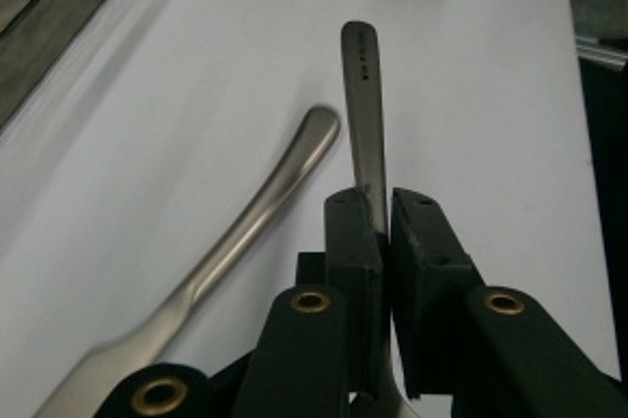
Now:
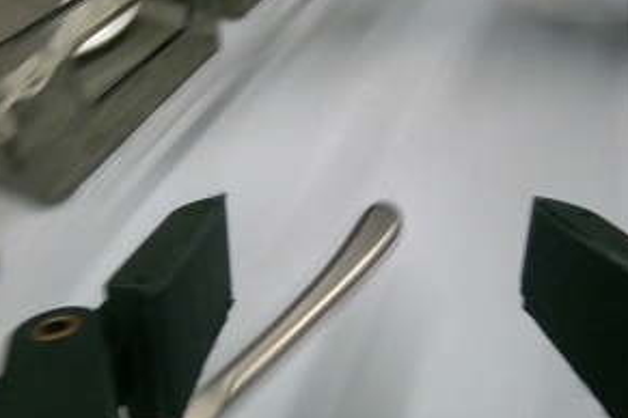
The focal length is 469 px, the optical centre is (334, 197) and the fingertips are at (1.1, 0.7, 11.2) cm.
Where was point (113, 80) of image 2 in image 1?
[14, 14]
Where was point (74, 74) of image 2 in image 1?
out of view
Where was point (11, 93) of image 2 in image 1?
out of view
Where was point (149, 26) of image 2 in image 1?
out of view
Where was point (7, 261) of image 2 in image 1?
out of view
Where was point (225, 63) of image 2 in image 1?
out of view
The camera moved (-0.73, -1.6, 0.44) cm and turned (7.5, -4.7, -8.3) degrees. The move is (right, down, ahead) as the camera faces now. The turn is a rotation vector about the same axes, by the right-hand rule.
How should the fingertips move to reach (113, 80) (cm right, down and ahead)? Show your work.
In image 1: (14, 14)
Lens distortion: small, but the parallax is too slight for a reliable depth
Depth by eye ≈ 20.9 cm
Right of the camera = (x - centre x) · depth / focal length = (113 - 334) · 20.9 / 469 = -9.8 cm
Down from the camera = (y - centre y) · depth / focal length = (80 - 197) · 20.9 / 469 = -5.2 cm
Offset = (right, down, depth) - fingertips = (-9.8, -5.2, 20.9) - (1.1, 0.7, 11.2) = (-10.9, -5.9, 9.7) cm
Between the fingers? no
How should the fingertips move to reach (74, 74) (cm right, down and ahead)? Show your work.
In image 1: out of view, so can't triangulate
Depth by eye ≈ 18.6 cm
Right of the camera = (x - centre x) · depth / focal length = (74 - 334) · 18.6 / 469 = -10.3 cm
Down from the camera = (y - centre y) · depth / focal length = (74 - 197) · 18.6 / 469 = -4.9 cm
Offset = (right, down, depth) - fingertips = (-10.3, -4.9, 18.6) - (1.1, 0.7, 11.2) = (-11.4, -5.6, 7.4) cm
Between the fingers? no
